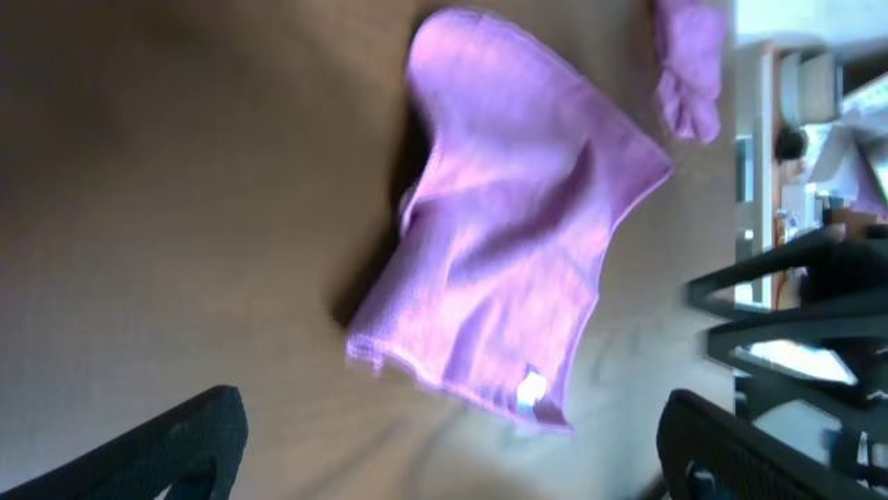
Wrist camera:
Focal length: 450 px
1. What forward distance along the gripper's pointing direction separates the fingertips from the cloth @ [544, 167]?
270 mm
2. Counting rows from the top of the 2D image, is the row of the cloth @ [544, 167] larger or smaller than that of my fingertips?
Smaller
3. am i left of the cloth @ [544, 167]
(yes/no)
Yes
